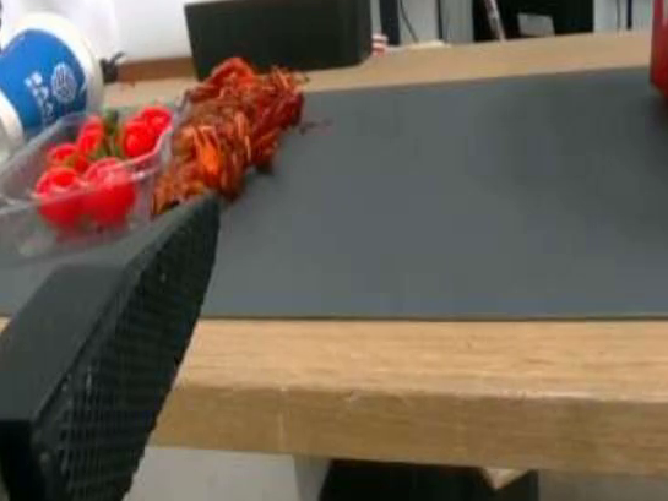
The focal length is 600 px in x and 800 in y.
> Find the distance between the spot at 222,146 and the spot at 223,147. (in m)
0.002
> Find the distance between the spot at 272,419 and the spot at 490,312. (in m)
0.085
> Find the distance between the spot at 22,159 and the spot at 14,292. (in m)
0.108
